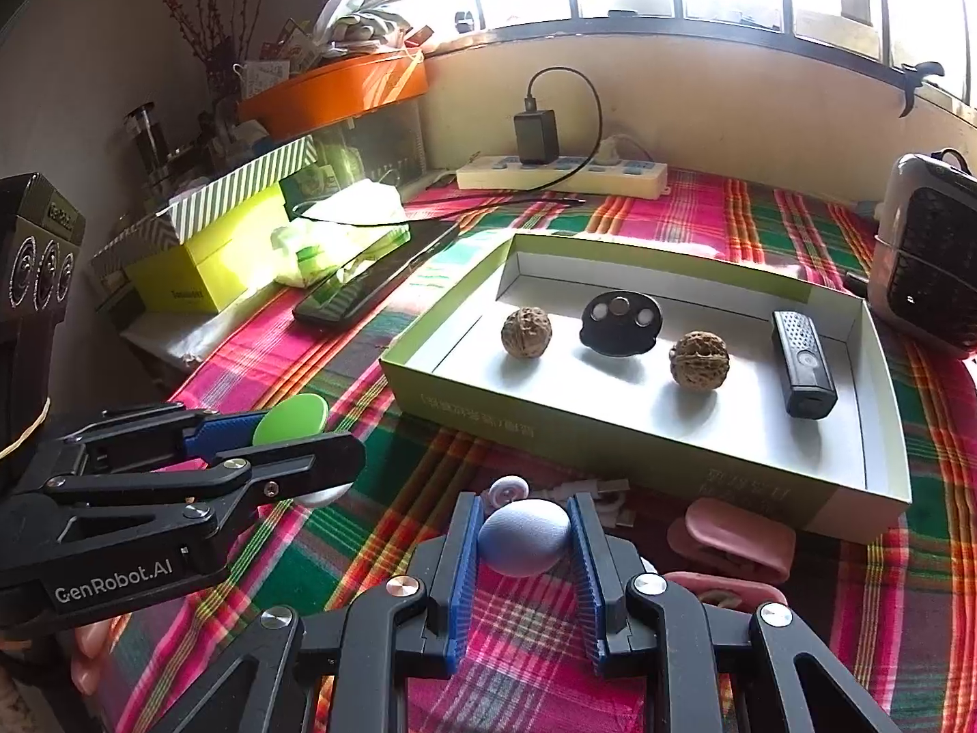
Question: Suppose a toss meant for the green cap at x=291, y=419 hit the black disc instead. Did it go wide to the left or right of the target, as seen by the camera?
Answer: right

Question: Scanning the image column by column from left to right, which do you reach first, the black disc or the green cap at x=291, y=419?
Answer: the green cap

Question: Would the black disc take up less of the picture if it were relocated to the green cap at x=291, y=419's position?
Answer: no

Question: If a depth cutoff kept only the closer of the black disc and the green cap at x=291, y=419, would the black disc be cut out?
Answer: yes

